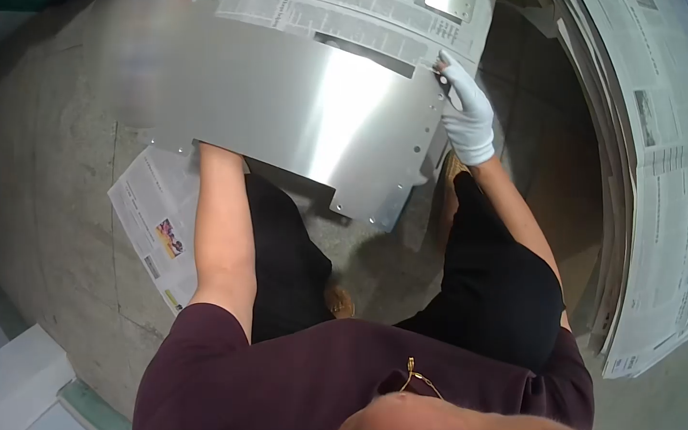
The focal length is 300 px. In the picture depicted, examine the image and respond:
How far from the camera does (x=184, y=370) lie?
0.182 m

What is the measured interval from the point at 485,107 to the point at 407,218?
35.7 cm

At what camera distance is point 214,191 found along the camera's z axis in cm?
37.0

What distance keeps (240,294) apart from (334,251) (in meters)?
0.396

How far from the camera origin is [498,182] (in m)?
0.371

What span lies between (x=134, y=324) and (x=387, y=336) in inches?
46.68

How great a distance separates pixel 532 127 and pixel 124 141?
3.840 feet

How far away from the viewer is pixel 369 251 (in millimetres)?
707

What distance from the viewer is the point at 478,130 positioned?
1.164ft

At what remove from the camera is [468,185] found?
1.366ft

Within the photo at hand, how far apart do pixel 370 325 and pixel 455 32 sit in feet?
1.723

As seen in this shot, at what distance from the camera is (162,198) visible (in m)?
0.768

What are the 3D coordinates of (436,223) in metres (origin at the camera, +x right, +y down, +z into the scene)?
(0.207, 0.018, 0.643)

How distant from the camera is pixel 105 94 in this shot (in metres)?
0.747

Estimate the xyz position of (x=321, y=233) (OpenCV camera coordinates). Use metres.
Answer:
(-0.055, 0.044, 0.717)

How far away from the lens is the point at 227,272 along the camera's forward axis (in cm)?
34.8

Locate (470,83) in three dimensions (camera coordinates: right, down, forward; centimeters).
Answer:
(17.2, -17.5, 34.0)
